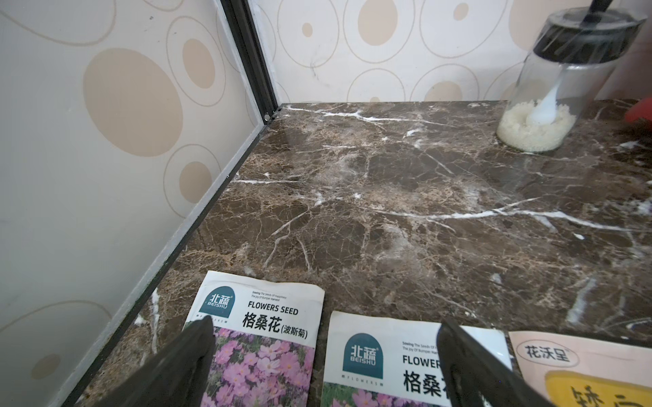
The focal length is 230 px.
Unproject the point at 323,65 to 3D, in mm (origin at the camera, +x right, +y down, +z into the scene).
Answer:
(0, -226, 398)

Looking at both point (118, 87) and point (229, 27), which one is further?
point (229, 27)

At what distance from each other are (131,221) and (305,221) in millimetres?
201

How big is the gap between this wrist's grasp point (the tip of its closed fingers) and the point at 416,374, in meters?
0.090

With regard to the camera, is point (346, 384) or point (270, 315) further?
point (270, 315)

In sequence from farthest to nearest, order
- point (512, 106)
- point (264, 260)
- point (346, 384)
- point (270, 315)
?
point (512, 106)
point (264, 260)
point (270, 315)
point (346, 384)

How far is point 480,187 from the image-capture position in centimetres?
23.5

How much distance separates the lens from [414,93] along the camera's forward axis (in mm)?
394

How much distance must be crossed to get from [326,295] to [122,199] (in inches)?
9.57

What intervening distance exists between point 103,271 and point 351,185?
0.280 meters

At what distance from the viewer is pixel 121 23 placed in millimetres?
232

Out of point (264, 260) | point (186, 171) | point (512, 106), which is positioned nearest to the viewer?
point (264, 260)

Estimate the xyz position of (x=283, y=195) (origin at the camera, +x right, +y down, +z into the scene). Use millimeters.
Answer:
(-47, -9, 273)

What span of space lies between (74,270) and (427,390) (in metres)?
0.314

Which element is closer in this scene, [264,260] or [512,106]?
[264,260]

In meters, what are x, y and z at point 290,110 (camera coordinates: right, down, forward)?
(-0.057, -0.154, 0.405)

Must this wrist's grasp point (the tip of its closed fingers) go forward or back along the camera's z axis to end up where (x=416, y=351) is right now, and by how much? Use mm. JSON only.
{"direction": "forward", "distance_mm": 55}

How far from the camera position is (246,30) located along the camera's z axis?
0.365 meters

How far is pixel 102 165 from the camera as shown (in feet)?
0.754

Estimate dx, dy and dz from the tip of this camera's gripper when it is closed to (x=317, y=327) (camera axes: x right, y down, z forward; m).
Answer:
(-0.004, 0.036, 0.075)

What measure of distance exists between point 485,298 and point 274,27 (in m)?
0.446

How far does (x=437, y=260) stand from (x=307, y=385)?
5.25 inches

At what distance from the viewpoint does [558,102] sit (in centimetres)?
21.8

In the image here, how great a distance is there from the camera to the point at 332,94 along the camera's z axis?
16.84 inches

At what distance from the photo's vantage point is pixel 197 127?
332 mm

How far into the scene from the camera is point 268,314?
0.586 ft

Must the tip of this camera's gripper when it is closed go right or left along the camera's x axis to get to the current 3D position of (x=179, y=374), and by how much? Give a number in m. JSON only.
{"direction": "left", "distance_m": 0.047}
